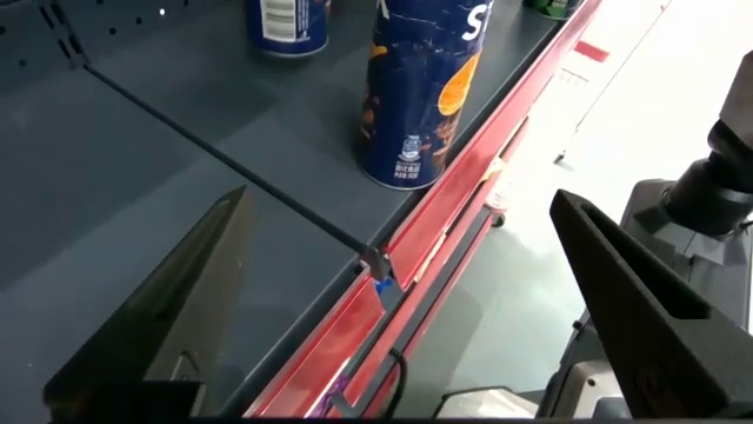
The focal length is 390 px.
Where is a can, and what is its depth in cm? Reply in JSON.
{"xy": [430, 31], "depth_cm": 20.1}
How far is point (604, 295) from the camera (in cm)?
10.2
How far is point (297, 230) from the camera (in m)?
0.24
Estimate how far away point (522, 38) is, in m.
0.43
